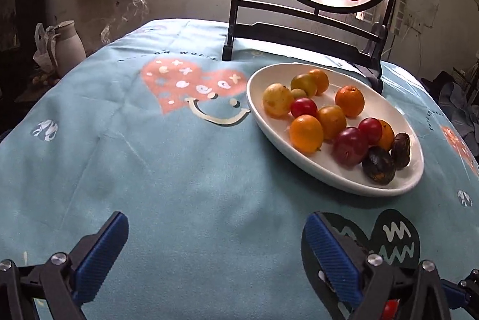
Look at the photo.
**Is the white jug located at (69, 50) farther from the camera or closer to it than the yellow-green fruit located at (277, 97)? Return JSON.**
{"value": "farther"}

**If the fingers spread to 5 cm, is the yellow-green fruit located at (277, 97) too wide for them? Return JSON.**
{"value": false}

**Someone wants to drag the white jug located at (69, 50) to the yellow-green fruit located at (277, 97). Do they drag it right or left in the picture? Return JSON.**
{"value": "right"}

